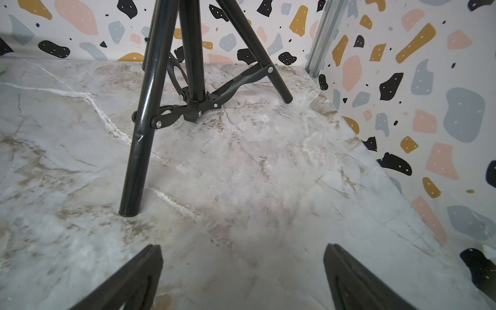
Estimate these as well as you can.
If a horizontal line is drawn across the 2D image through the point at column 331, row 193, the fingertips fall below it.
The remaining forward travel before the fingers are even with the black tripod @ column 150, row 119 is 83 mm.
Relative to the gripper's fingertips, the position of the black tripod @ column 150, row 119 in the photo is higher.
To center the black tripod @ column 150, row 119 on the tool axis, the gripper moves 82 mm left and 45 mm up.
